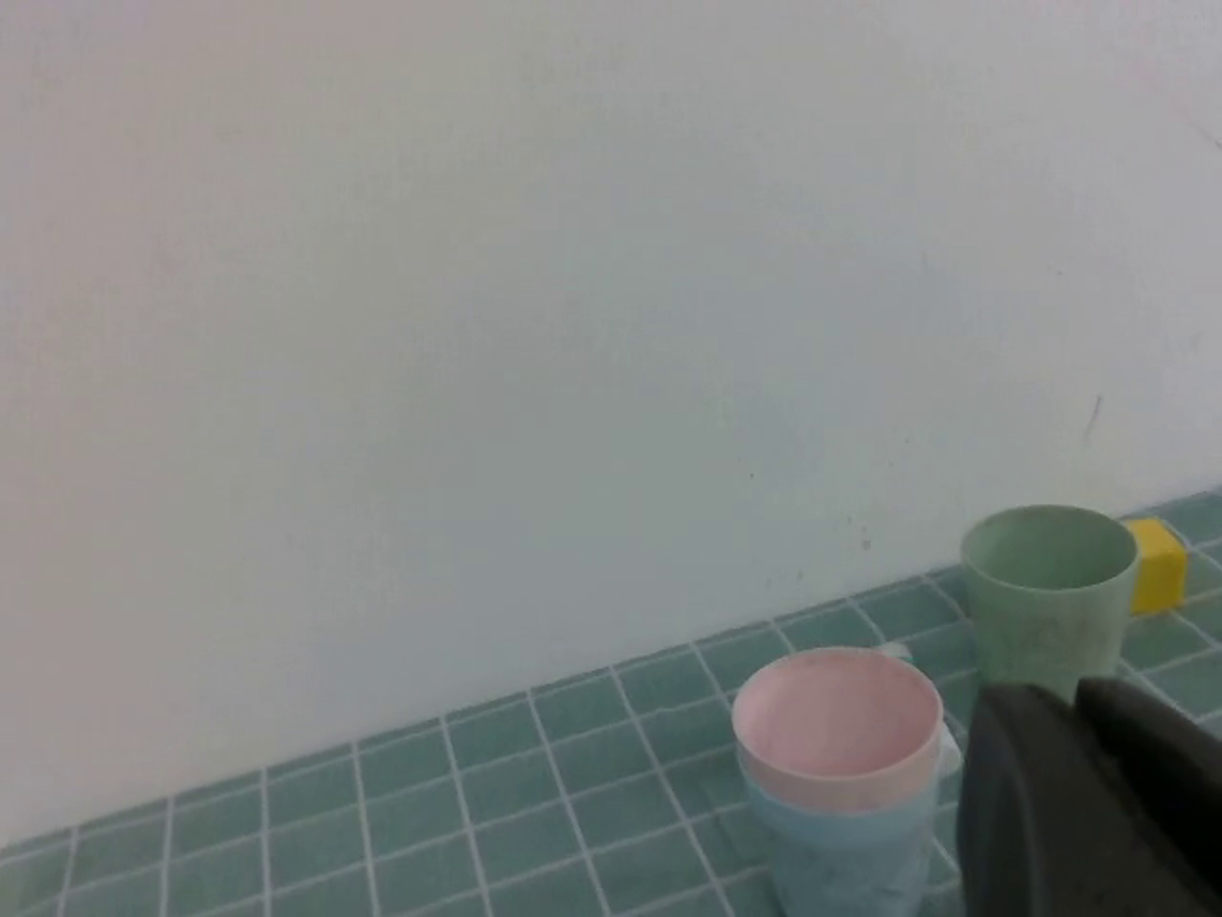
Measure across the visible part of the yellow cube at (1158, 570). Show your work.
Physical size ≈ 4.9 cm
Edge pixels: (1155, 520), (1161, 609)
Size in pixels = sqrt((1161 - 1155)^2 + (609 - 520)^2) = 89 px
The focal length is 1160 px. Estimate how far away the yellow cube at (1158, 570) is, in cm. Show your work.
Depth = focal length * physical size / size in pixels = 1160 * 4.9 / 89 = 63.9 cm
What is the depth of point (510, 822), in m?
0.568
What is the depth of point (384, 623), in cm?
62.4
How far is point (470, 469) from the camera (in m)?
0.599
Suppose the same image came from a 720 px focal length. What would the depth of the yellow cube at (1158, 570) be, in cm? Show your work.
Depth = focal length * physical size / size in pixels = 720 * 4.9 / 89 = 39.6 cm
